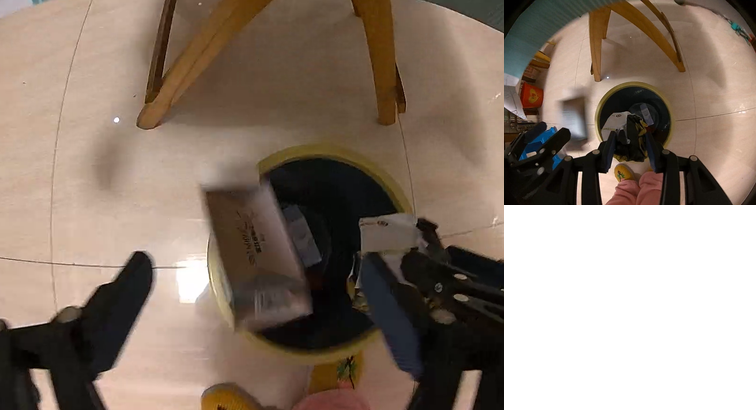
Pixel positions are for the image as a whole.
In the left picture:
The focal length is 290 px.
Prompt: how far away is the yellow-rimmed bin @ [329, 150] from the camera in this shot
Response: ~0.30 m.

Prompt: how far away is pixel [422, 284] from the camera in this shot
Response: ~0.13 m.

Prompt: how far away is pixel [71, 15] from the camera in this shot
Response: ~0.55 m.

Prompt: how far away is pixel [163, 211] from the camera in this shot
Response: ~0.52 m.

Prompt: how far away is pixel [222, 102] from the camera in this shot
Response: ~0.55 m.

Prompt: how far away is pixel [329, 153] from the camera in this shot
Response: ~0.30 m.

